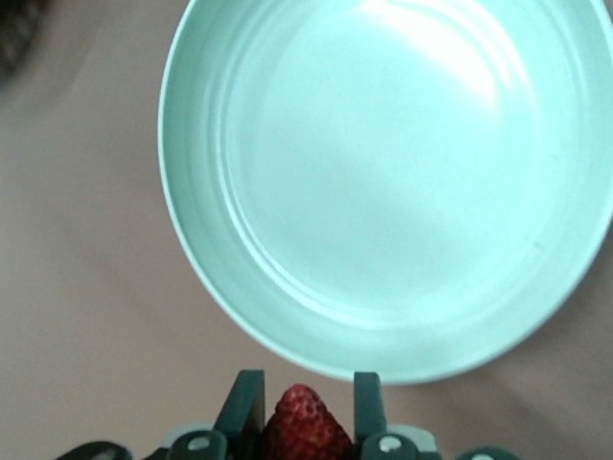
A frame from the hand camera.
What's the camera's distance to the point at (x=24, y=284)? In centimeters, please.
36.8 cm
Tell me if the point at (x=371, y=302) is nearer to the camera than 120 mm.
No
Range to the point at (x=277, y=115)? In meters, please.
0.253 m
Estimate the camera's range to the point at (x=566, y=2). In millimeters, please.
177 mm
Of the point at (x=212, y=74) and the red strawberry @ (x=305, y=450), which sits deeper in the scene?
The point at (x=212, y=74)
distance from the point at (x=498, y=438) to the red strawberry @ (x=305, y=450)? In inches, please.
4.7 in
